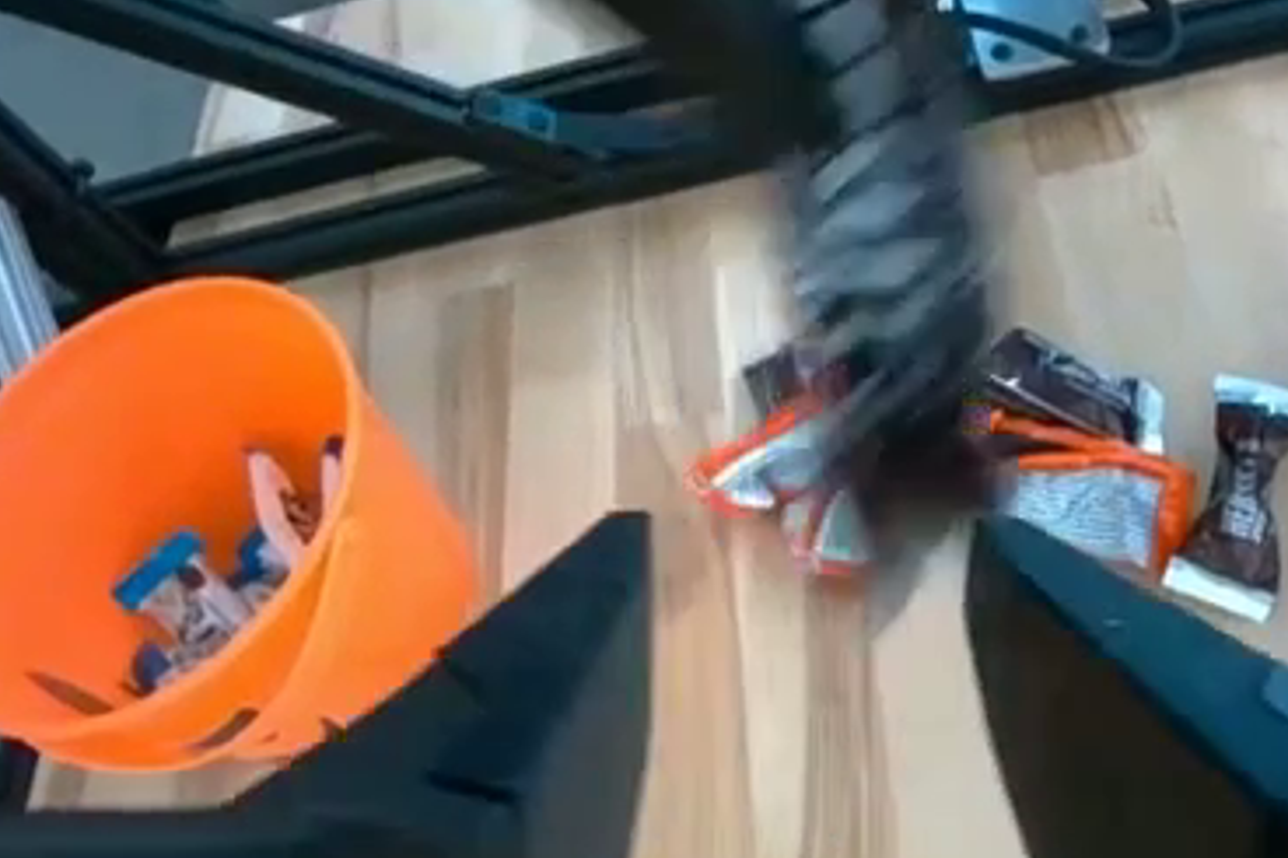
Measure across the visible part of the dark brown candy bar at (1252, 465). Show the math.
Real span ≈ 7.0 cm
Edge pixels: (1217, 603), (1273, 386)
Apparent span = √((1273 - 1217)² + (603 - 386)²) = 224 px
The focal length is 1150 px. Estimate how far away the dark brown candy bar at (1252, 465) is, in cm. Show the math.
Distance from the camera = focal length · real span / apparent span = 1150 · 7.0 / 224 = 35.9 cm
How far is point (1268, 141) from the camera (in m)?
0.43
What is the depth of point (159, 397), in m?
0.39
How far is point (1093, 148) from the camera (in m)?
0.45
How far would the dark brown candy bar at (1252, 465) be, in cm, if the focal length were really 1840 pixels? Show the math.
Distance from the camera = focal length · real span / apparent span = 1840 · 7.0 / 224 = 57.5 cm
